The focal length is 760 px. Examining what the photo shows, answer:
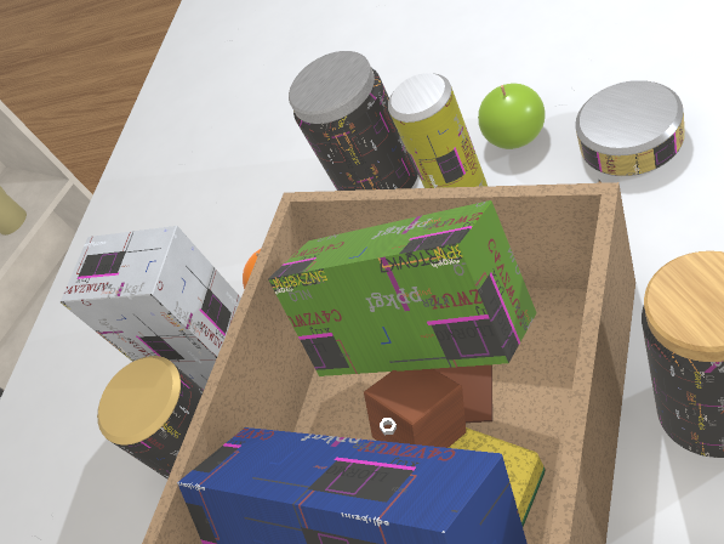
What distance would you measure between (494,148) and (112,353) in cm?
43.1

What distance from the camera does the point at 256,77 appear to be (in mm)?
949

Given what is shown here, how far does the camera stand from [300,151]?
0.836m

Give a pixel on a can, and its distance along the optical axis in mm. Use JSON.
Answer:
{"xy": [435, 132], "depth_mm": 611}

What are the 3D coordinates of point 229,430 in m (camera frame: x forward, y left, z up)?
(0.549, 0.096, -0.115)

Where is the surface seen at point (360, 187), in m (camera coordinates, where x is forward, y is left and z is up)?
(0.710, 0.001, 0.079)

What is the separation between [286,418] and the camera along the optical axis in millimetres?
619

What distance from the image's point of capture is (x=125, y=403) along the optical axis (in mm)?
569

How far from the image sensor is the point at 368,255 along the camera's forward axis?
0.502 meters

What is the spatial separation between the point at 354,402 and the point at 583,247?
0.218 m

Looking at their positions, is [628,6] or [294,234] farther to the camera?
[628,6]

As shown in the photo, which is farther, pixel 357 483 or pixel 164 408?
pixel 164 408

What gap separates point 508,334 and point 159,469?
296mm

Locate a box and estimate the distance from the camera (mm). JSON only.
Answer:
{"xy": [352, 503], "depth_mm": 416}

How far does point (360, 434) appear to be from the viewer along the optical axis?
23.85 inches

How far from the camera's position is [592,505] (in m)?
0.451

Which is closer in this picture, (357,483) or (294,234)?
(357,483)

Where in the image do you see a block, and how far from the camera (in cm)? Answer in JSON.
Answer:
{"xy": [417, 408], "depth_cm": 50.2}

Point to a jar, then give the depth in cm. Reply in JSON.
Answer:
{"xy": [351, 124], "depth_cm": 65.0}

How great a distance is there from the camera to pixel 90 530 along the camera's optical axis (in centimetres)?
65.1

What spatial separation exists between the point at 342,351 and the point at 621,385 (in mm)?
197
